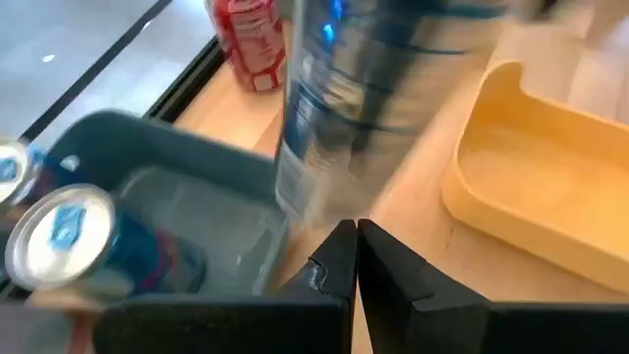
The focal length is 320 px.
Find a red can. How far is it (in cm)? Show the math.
Location: (251, 40)
Edges: (221, 46), (285, 46)
Size in the image = 285 - 221 = 64 px
Actual size ~ 6.4 cm
Distance from the camera = focal length * actual size / size in the image = 320 * 6.4 / 64 = 32.0 cm
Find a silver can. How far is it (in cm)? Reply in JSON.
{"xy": [74, 241], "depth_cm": 16.5}
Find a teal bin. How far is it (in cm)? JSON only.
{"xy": [188, 167], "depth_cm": 31.1}
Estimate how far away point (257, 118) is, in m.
0.36
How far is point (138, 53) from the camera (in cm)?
158.6
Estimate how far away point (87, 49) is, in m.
1.60
